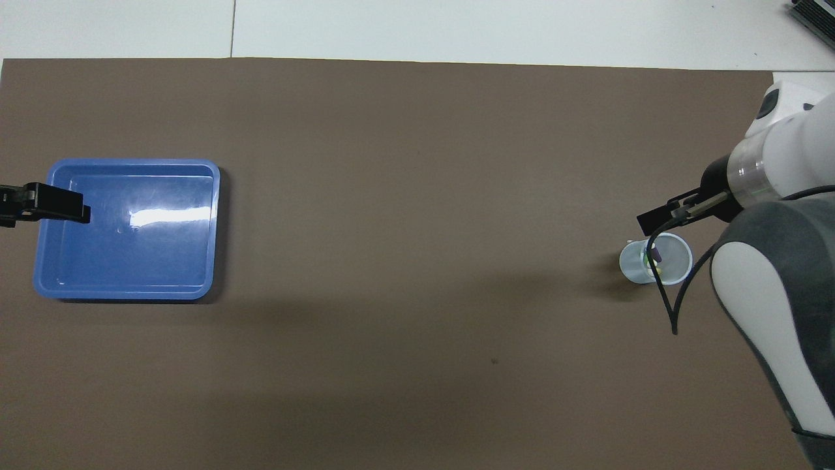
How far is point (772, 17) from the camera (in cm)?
96.3
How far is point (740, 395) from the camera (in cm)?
84.5
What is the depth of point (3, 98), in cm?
92.4
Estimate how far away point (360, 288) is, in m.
0.862
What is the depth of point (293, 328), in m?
0.855
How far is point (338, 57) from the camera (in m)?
0.931
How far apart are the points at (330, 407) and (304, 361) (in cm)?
9.8
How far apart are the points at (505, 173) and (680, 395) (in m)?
0.537
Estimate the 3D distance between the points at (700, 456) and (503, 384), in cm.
38.2
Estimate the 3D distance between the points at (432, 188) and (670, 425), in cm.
63.3
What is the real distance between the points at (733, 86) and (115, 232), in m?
1.286
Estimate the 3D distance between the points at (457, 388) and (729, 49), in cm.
89.9
